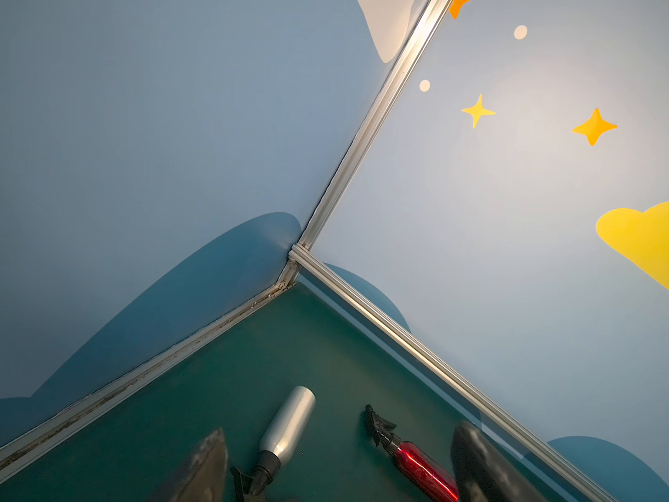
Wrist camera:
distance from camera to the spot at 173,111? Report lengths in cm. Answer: 25.0
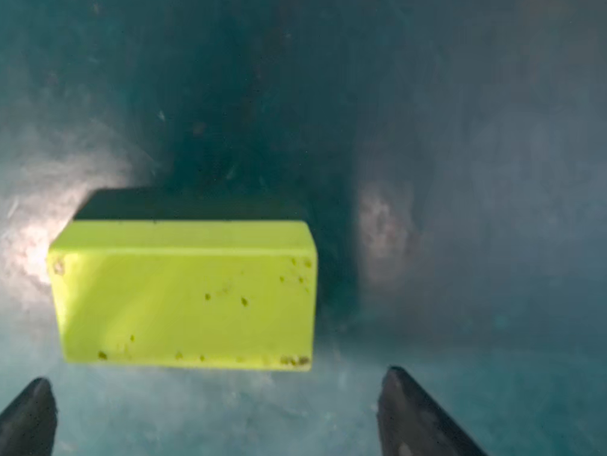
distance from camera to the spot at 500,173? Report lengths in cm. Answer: 10.9
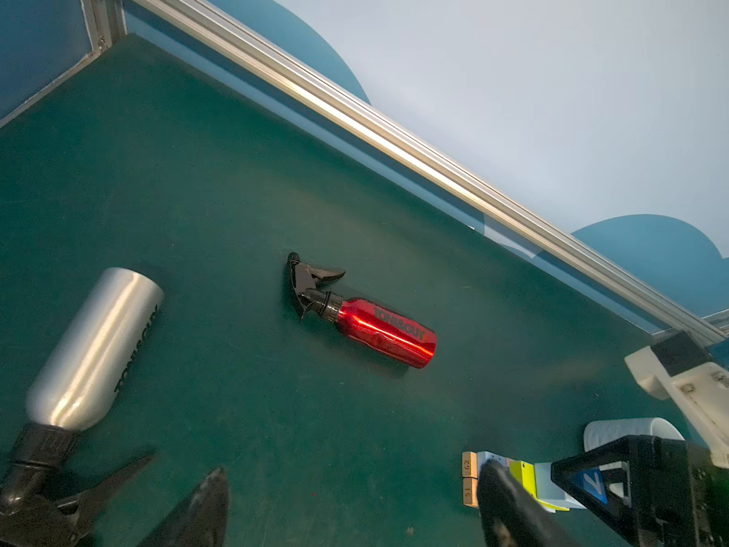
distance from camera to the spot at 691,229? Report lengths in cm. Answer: 52.2
